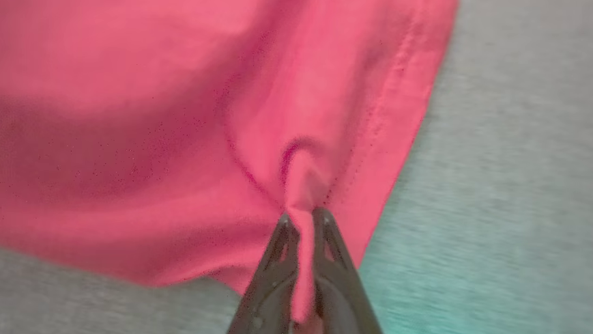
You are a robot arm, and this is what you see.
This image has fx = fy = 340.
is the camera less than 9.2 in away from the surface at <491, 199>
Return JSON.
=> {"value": true}
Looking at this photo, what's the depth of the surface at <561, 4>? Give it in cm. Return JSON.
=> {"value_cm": 15.7}
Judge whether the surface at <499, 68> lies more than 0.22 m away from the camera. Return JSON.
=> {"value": false}
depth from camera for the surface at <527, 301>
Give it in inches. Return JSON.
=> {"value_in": 4.0}
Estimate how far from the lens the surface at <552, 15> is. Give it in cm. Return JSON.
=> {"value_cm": 15.3}
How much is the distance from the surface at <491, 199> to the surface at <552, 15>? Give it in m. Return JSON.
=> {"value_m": 0.103}
